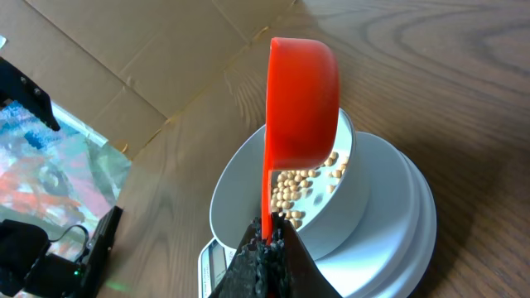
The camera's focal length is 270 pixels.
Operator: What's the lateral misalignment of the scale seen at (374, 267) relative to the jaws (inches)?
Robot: 2.4 in right, approximately.
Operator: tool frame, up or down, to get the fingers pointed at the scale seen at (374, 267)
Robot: It's down.
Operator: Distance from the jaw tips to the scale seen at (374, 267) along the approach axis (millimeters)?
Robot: About 34 mm, forward only.
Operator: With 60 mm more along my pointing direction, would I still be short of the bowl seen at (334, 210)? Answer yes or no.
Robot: no
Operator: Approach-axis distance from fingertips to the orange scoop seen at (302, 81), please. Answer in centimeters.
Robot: About 2.8 cm, forward only.
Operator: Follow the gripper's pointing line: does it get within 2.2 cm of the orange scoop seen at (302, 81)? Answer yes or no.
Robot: no
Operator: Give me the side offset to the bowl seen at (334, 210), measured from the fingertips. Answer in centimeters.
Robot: From here, 3.7 cm right.
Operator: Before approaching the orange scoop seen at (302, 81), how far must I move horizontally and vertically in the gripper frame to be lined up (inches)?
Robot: Go 0.6 in right and 2.1 in up.
